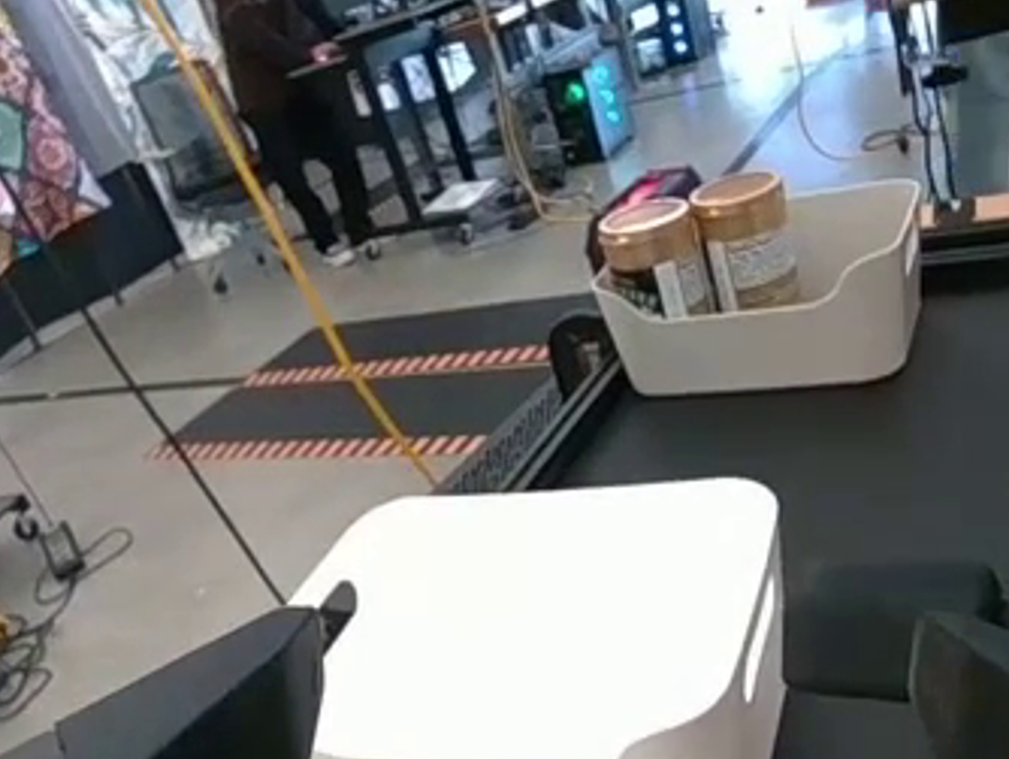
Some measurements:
1. will need to grip the jar located at column 738, row 201, how wide is it
[A] 4.5 cm
[B] 17.9 cm
[C] 9.0 cm
[D] 2.2 cm
A
2. Could you tell me how long the jar located at column 738, row 201 is in the real world?
[A] 8.1 cm
[B] 5.4 cm
[C] 3.7 cm
[D] 12.0 cm
A
